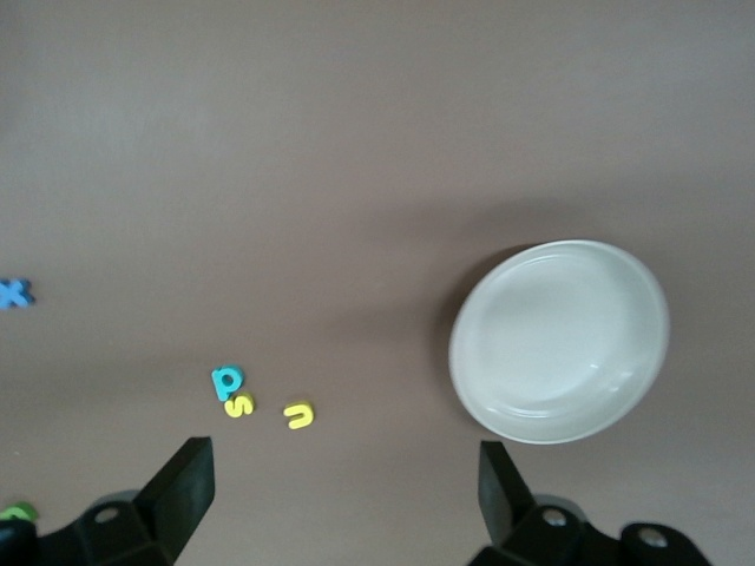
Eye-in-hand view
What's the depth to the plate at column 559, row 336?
42.8 centimetres
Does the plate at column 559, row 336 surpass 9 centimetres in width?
yes
